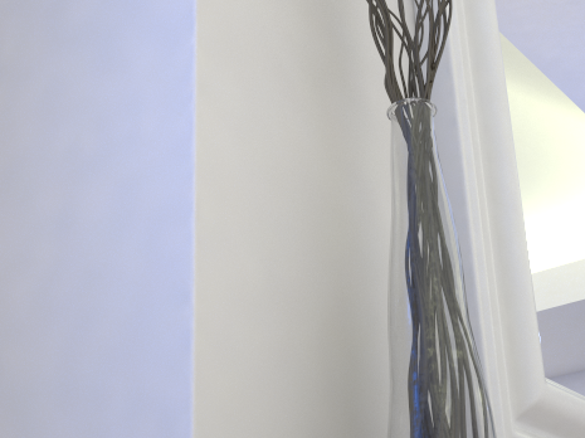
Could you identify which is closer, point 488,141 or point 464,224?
point 464,224

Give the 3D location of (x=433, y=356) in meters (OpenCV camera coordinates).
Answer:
(0.07, 0.07, 0.58)

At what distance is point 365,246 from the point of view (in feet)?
2.28

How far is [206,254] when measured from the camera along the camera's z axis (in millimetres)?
564

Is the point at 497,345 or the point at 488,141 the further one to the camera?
the point at 488,141

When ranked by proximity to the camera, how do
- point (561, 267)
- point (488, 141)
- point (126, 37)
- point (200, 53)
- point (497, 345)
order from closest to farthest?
point (200, 53) → point (126, 37) → point (497, 345) → point (488, 141) → point (561, 267)

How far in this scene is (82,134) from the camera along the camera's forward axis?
2.11 ft

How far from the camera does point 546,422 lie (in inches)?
30.4

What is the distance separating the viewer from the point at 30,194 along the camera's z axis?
2.15ft

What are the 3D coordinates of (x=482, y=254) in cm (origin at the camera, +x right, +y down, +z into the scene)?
(13, 2, 76)

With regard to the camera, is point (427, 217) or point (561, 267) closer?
point (427, 217)

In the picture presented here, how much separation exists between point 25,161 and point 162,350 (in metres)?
0.18

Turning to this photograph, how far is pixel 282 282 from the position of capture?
2.00 feet

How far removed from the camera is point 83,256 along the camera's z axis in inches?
24.0

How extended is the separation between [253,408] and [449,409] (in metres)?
0.10

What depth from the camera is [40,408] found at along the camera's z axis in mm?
589

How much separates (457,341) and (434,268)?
4 cm

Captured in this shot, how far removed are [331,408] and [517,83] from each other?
458mm

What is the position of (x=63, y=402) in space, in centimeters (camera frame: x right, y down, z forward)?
(-12, 9, 58)

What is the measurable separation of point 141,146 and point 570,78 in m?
0.62

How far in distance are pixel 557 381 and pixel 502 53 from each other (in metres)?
0.29

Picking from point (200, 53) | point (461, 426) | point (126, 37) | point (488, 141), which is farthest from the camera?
point (488, 141)

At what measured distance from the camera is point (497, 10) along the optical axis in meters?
0.98
